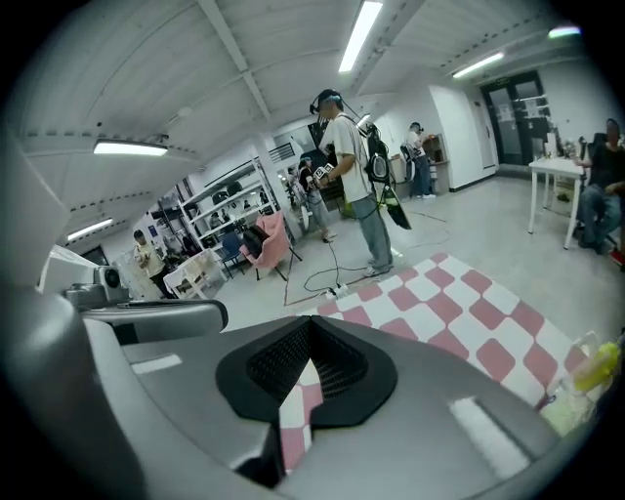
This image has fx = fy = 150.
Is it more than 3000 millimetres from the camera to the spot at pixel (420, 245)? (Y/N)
N
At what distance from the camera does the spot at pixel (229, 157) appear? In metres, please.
About 3.610 metres
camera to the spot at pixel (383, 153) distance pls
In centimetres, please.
About 92.7 centimetres
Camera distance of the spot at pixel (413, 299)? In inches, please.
About 13.6 inches
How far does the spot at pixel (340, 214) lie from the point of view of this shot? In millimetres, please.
About 3656 millimetres
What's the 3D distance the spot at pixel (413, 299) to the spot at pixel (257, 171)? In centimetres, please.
About 307.8 centimetres
